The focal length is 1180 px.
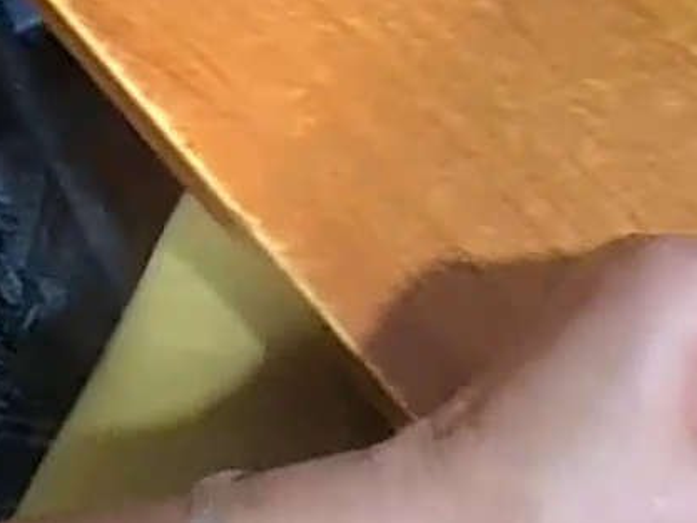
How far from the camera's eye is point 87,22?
40.6 cm

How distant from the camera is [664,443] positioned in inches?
9.55

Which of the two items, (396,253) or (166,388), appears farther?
(166,388)

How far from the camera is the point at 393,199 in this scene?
39.1 cm

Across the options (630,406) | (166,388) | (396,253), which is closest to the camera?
(630,406)

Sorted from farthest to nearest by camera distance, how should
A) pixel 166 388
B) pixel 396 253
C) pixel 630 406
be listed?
1. pixel 166 388
2. pixel 396 253
3. pixel 630 406

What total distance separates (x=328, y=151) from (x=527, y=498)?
0.181 meters

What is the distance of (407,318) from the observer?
37.3cm

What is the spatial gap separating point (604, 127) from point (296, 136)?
103 mm

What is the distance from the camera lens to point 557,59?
0.411 metres

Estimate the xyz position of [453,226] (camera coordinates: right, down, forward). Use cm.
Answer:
(3.4, -1.1, 38.7)

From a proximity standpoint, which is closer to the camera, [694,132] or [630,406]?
[630,406]

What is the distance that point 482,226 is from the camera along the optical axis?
0.387m

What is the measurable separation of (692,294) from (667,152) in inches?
6.36

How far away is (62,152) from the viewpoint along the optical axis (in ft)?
2.287

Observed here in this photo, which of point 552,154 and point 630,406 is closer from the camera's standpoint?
point 630,406

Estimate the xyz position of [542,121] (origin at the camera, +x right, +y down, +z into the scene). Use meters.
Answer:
(0.065, -0.047, 0.401)

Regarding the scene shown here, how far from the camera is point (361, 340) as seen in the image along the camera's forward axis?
1.210 ft

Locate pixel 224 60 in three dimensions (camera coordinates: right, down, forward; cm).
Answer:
(-4.2, -6.8, 40.5)

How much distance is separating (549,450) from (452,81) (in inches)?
7.50

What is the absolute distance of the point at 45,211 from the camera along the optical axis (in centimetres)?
78.9

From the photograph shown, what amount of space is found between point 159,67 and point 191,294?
0.354ft
